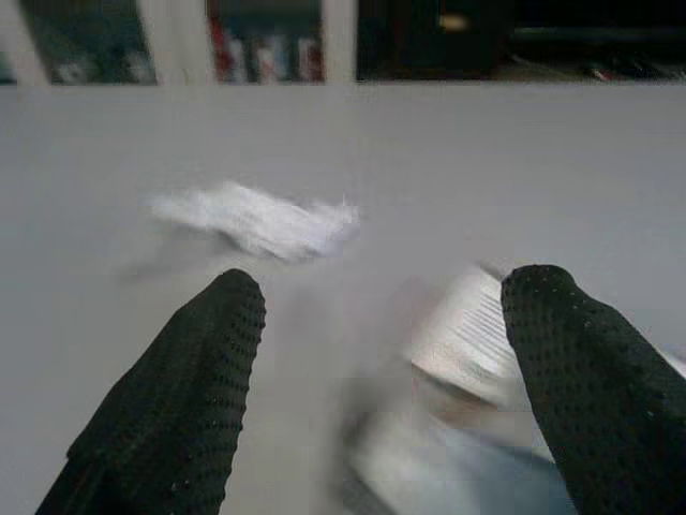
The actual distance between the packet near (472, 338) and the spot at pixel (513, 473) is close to 0.046 meters.
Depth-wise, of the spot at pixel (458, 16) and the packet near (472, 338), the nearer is the packet near (472, 338).
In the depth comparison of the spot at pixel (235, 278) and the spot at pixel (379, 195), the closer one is the spot at pixel (235, 278).
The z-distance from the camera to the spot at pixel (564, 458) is 0.076 meters.
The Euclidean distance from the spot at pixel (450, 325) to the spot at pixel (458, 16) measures 0.929 meters.
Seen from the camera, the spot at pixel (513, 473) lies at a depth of 0.147 meters.
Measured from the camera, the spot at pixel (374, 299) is 0.220 meters away.
